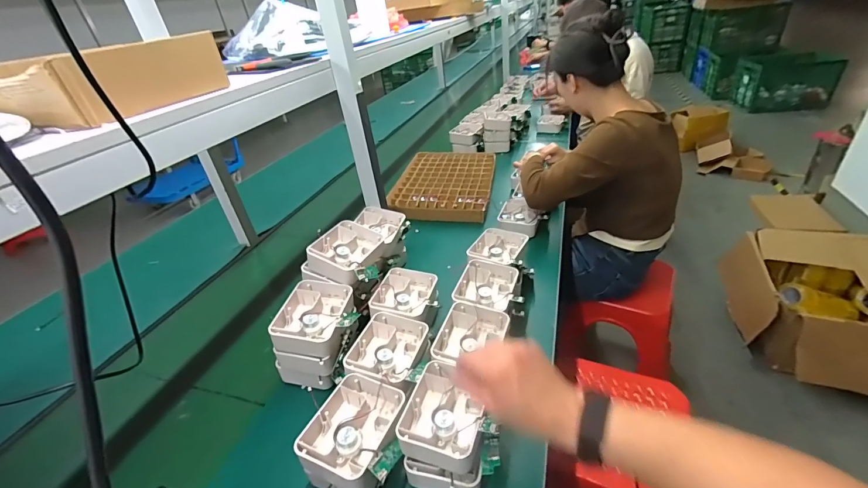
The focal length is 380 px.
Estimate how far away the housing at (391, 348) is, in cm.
60.8
